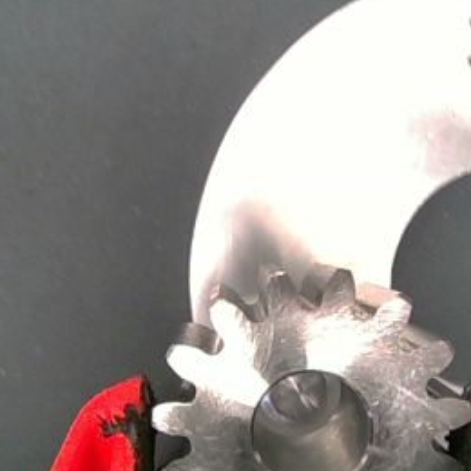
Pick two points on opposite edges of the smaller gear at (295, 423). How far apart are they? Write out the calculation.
Real span: about 3.3 cm
Endpoints: (184, 402), (442, 452)
Span in the image = sqrt((442 - 184)^2 + (452 - 402)^2) = 263 px
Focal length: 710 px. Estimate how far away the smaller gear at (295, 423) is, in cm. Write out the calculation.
Distance from the camera = focal length * real span / span in the image = 710 * 3.3 / 263 = 8.9 cm
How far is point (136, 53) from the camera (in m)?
0.152
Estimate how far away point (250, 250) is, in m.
0.153
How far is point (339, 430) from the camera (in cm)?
9.3
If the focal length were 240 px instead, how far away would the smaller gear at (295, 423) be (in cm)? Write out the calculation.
Distance from the camera = focal length * real span / span in the image = 240 * 3.3 / 263 = 3.0 cm
